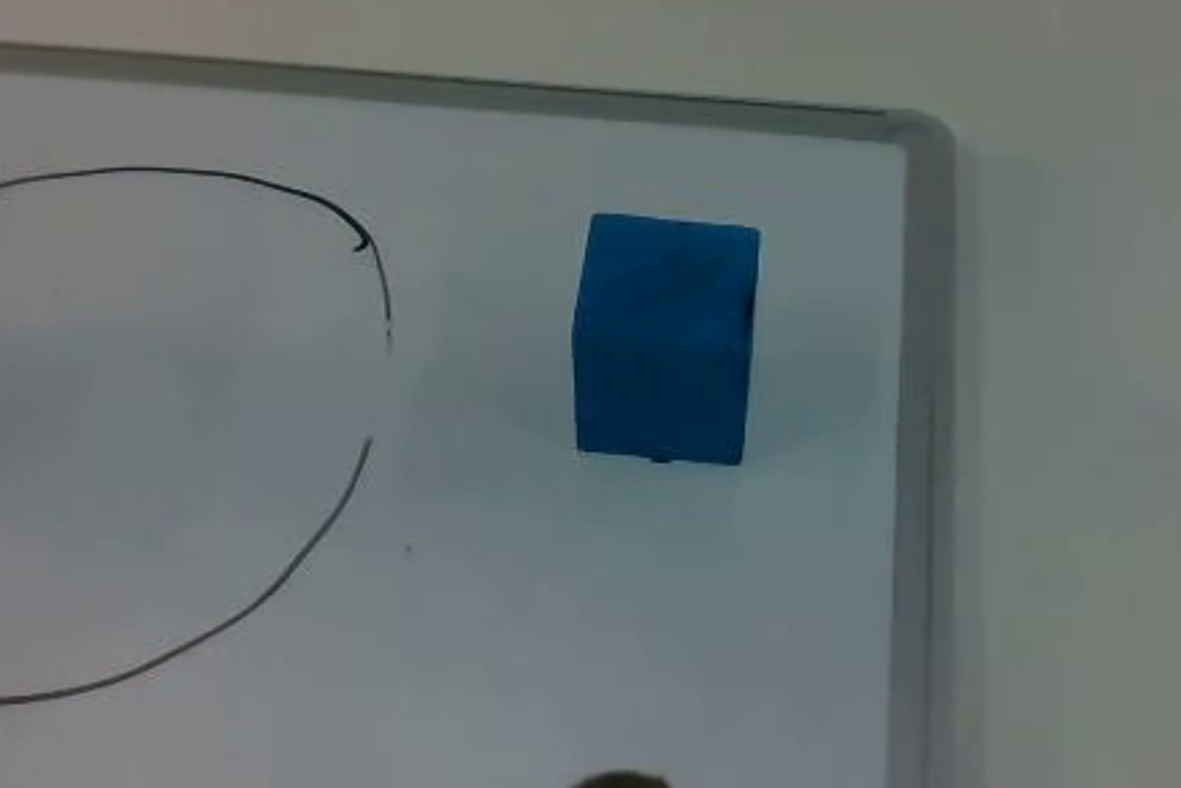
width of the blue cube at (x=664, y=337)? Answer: Around 0.049 metres
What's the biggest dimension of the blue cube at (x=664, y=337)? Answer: Around 0.068 metres
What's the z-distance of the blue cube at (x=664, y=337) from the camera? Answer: Around 0.442 metres
